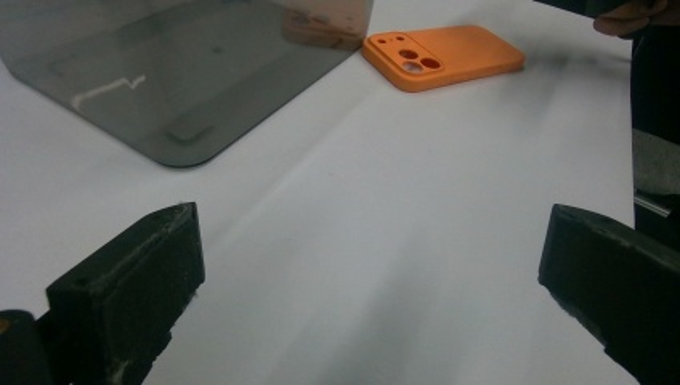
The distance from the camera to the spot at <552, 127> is 11.0 inches.
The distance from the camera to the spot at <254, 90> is 9.4 inches.
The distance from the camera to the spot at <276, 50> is 10.8 inches.
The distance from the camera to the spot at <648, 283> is 2.4 inches.
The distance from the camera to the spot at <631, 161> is 10.4 inches.
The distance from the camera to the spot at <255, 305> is 6.0 inches.
